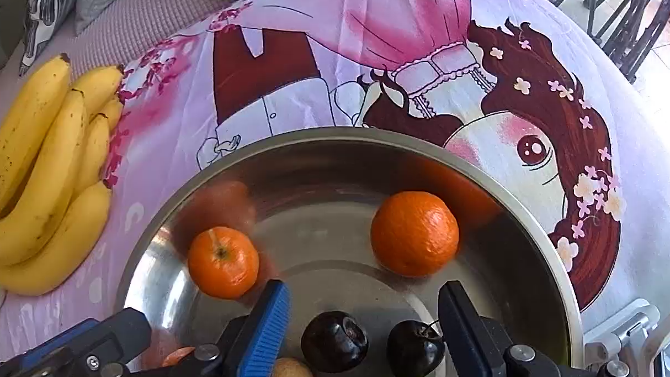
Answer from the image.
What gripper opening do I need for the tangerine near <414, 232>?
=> 44 millimeters
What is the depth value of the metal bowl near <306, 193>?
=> 201 millimeters
